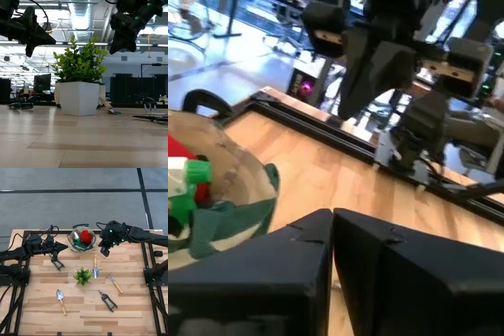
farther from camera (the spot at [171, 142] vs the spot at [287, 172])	The spot at [287, 172].
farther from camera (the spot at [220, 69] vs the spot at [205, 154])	The spot at [220, 69].
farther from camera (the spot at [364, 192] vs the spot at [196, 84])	The spot at [196, 84].
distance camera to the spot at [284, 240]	7 cm.
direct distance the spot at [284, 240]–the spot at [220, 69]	369 cm.
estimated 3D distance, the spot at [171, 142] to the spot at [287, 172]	29 cm.
